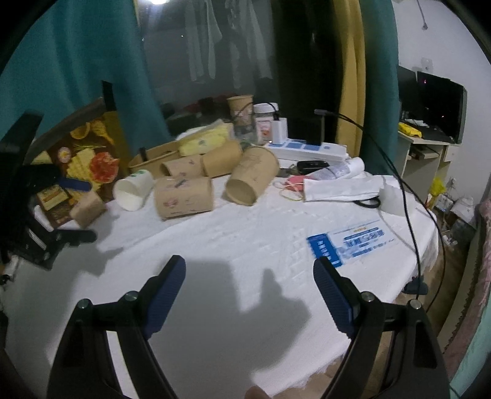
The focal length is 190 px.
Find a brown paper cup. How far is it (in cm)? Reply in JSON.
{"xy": [258, 166], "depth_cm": 29.2}
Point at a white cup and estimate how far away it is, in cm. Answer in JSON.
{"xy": [130, 191], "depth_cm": 33.8}
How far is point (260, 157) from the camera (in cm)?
30.2
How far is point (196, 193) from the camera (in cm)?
28.0
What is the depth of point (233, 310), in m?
0.172
